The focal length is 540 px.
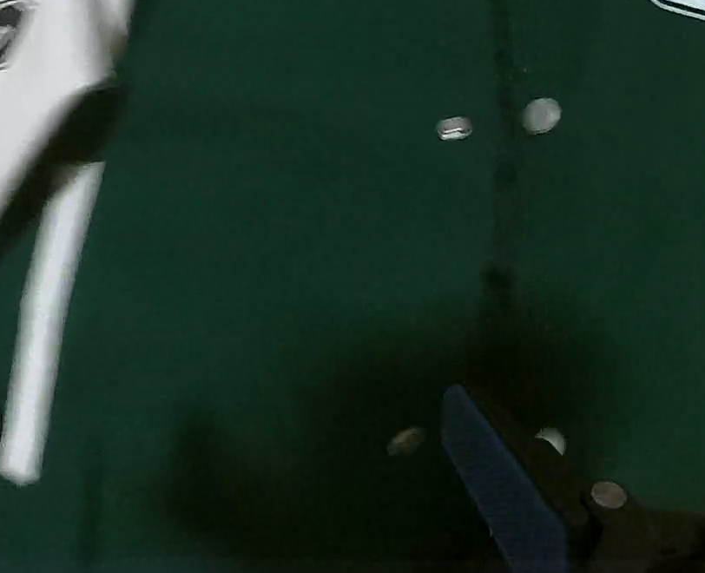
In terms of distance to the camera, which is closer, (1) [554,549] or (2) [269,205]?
(1) [554,549]

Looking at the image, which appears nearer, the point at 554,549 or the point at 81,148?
the point at 554,549

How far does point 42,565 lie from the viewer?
194 mm

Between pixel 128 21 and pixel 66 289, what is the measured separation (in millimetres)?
141

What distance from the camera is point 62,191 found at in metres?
0.22

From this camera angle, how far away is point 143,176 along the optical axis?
8.38 inches

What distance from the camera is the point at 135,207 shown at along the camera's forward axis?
0.695 ft

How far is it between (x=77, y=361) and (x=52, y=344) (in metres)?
0.02

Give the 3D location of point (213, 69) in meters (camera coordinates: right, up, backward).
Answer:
(-0.059, 0.096, -0.217)

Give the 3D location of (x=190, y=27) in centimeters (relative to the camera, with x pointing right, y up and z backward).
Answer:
(-7.2, 12.3, -22.4)

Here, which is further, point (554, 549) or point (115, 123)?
point (115, 123)

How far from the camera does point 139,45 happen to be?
22.6cm

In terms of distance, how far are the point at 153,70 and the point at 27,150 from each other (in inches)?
3.10

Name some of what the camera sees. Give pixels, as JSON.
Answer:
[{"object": "green jacket", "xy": [390, 158]}]

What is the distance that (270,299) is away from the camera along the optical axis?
0.651 feet

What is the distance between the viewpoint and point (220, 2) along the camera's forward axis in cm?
22.4

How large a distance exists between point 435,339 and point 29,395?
0.18 metres

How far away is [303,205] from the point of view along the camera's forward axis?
202mm
